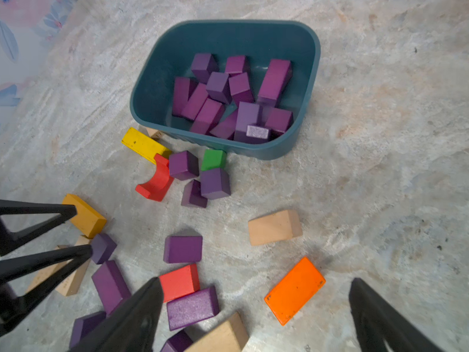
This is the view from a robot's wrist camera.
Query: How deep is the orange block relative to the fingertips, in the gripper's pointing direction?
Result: 2.9 in
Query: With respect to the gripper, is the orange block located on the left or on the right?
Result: right
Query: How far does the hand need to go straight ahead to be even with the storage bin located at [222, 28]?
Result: 10.6 in
